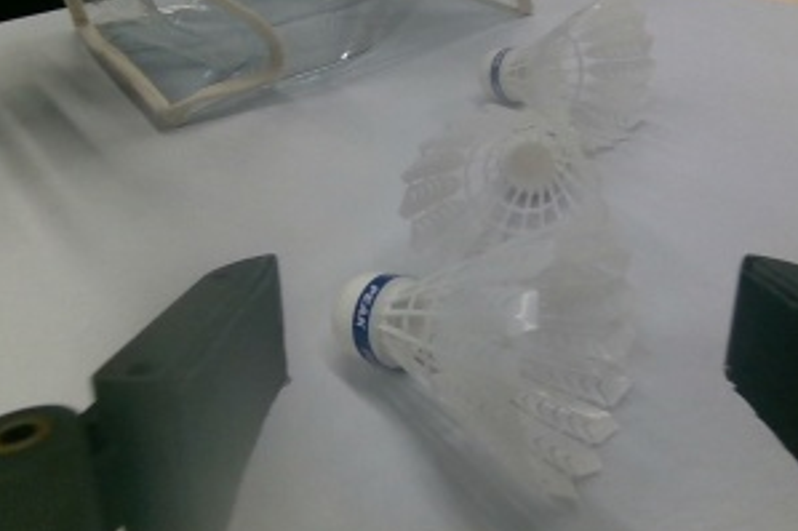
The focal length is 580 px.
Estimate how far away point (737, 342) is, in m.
0.099
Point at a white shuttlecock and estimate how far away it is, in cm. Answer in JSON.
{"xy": [601, 57], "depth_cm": 25.0}
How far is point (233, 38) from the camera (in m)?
0.367
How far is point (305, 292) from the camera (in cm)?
19.5
